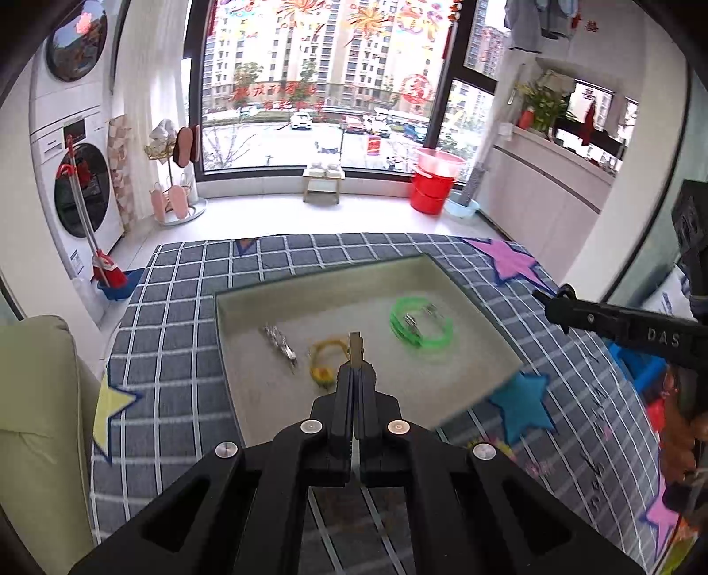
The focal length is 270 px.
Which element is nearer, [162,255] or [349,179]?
[162,255]

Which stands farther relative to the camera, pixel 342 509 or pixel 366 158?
pixel 366 158

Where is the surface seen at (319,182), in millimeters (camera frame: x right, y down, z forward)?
(-266, -854, 1806)

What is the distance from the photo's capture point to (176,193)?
1.34m

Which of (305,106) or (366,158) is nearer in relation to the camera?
(305,106)

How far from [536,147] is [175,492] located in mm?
2136

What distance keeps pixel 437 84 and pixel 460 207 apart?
3.440ft

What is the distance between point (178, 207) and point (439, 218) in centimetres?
187.1

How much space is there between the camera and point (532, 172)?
1447 mm

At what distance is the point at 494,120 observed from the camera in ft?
5.20

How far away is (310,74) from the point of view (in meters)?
1.37

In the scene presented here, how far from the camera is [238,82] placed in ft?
4.16

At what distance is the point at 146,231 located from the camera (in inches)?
54.17

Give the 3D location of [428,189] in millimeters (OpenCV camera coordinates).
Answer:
(529, -833, 1853)

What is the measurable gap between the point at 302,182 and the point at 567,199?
1850mm

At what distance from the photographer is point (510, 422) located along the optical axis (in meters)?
0.24

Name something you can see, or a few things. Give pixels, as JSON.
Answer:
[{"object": "small tan clip", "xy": [355, 350]}, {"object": "tray", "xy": [248, 354]}]

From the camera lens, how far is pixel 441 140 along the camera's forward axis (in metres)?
1.88
